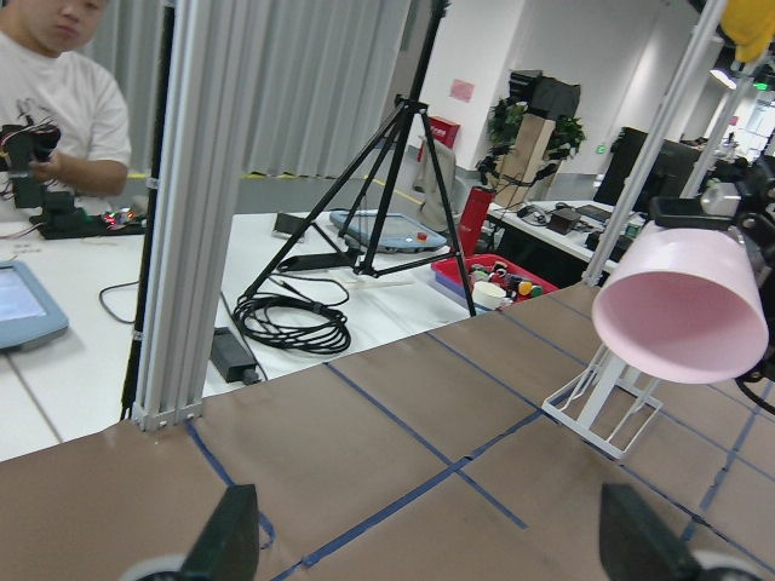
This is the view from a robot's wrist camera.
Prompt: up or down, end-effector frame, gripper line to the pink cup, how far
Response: up 19mm

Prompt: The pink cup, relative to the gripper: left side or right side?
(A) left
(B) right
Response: (B) right

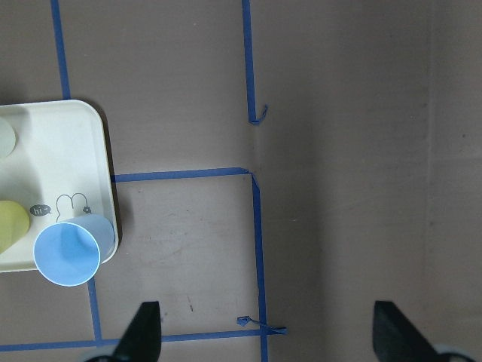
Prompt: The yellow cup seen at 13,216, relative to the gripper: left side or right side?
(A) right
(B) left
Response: (B) left

